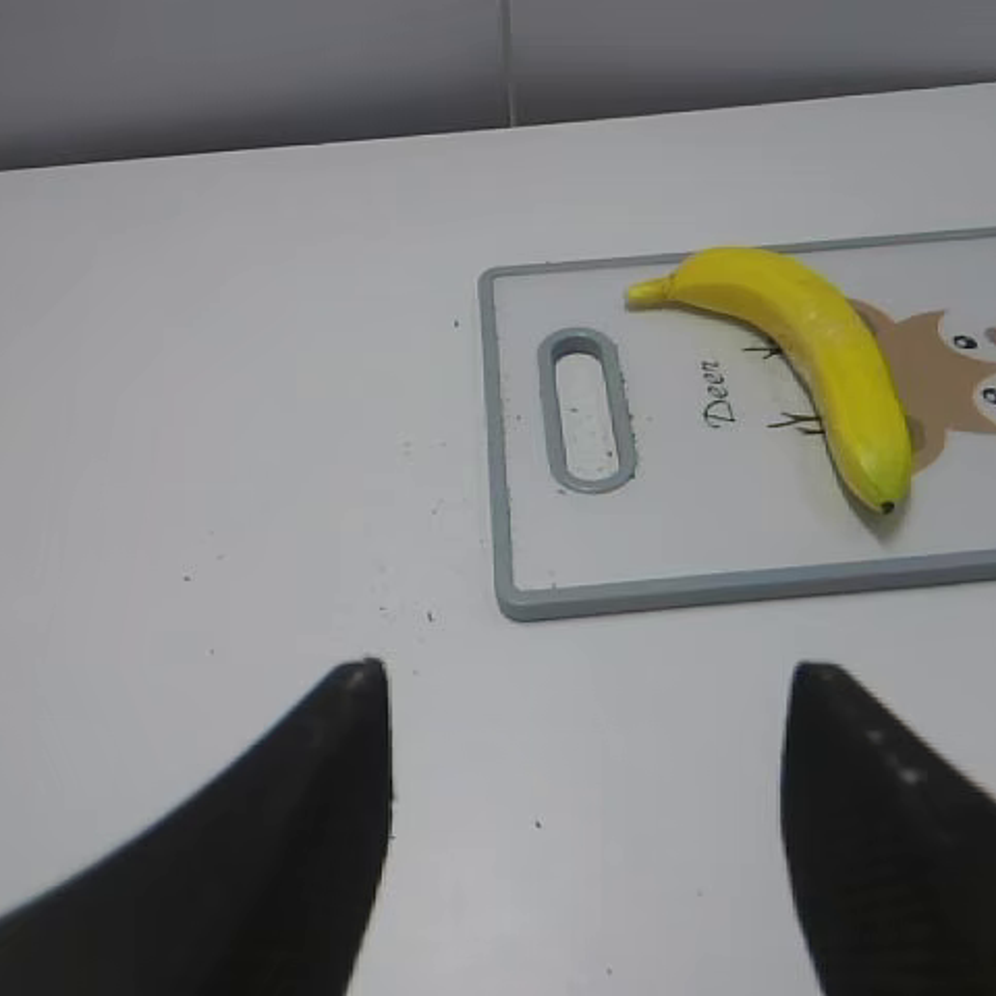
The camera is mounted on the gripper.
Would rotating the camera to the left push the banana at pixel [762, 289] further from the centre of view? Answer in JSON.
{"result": "yes"}
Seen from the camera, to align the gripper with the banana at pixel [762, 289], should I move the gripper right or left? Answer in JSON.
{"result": "right"}
